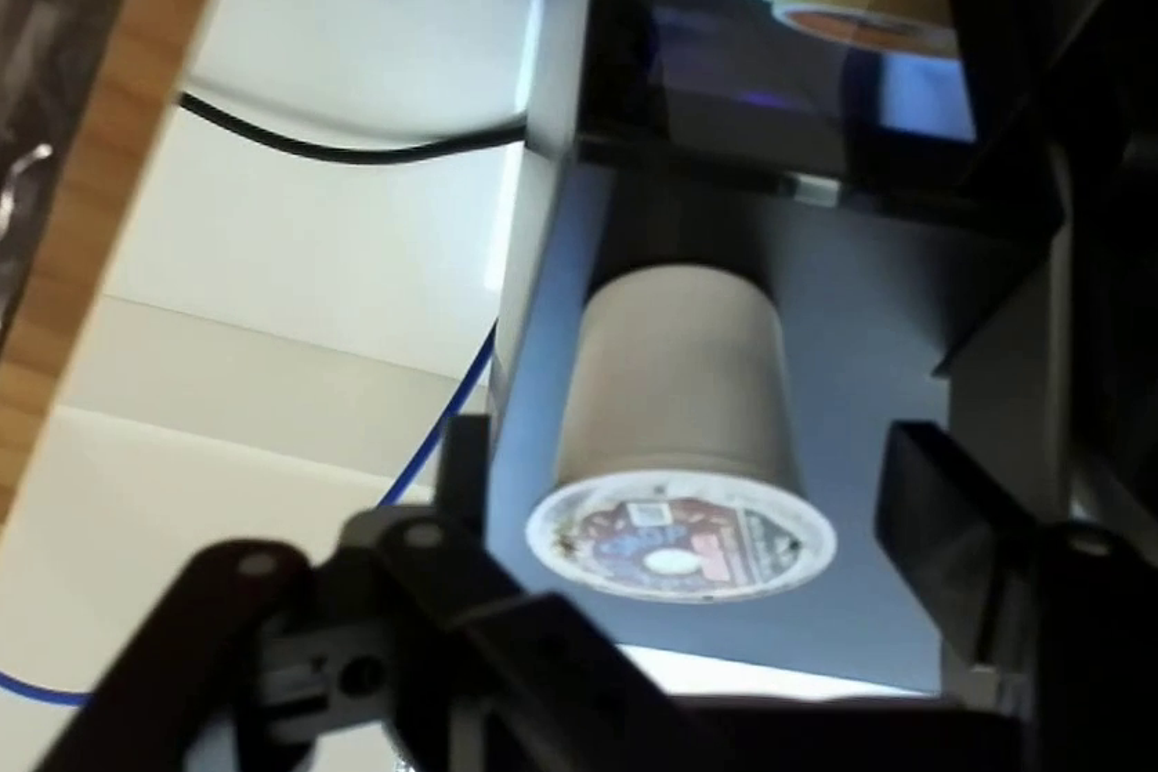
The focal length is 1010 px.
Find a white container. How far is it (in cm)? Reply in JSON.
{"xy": [679, 522], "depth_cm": 16.3}
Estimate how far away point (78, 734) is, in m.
0.088
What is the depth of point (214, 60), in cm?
58.1
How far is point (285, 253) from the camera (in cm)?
70.7
